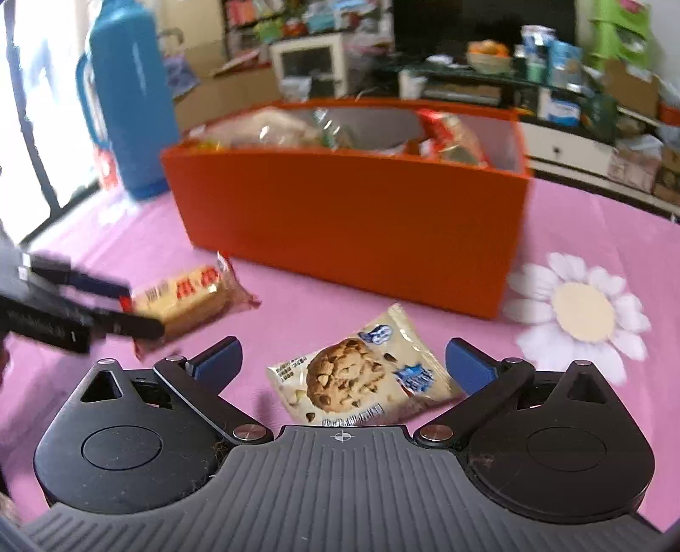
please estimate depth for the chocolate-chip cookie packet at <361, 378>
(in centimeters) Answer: 14.1 cm, roughly.
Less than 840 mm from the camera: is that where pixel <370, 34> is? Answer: no
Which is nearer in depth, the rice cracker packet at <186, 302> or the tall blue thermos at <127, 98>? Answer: The rice cracker packet is closest.
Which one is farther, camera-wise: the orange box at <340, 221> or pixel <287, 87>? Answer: I think pixel <287, 87>.
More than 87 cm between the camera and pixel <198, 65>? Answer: yes
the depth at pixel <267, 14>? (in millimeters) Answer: Somewhere near 1581 mm.
